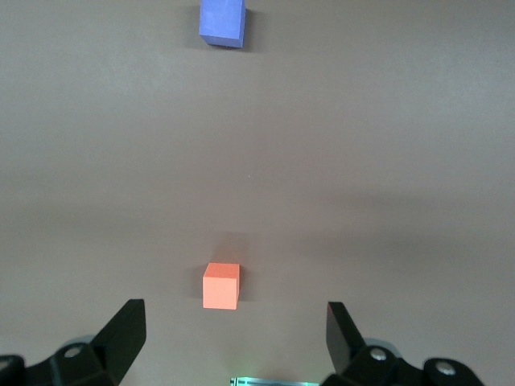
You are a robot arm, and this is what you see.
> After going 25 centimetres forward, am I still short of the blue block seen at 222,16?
Yes.
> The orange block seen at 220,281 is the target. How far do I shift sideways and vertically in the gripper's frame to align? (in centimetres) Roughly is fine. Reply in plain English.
The alignment correction needed for the orange block seen at 220,281 in gripper coordinates is 6 centimetres to the left and 14 centimetres down.
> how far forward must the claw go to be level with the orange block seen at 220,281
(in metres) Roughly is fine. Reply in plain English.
The remaining forward travel before the fingers are even with the orange block seen at 220,281 is 0.38 metres.
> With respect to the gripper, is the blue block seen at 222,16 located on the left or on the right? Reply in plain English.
With the gripper as reference, the blue block seen at 222,16 sits to the left.
